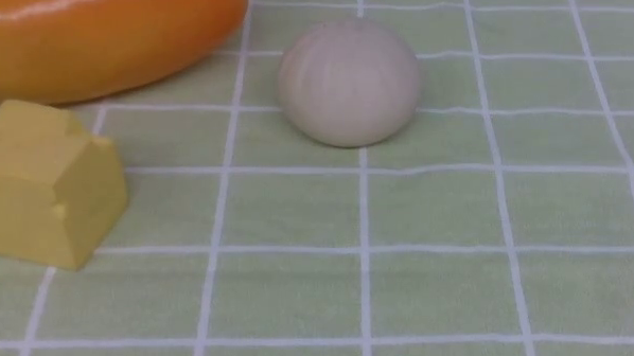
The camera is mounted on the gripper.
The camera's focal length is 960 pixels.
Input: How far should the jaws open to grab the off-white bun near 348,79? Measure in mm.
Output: 51 mm
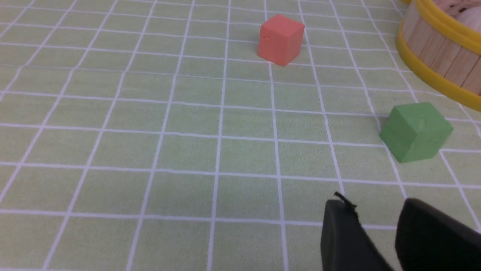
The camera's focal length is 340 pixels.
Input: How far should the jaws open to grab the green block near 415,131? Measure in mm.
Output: 50 mm
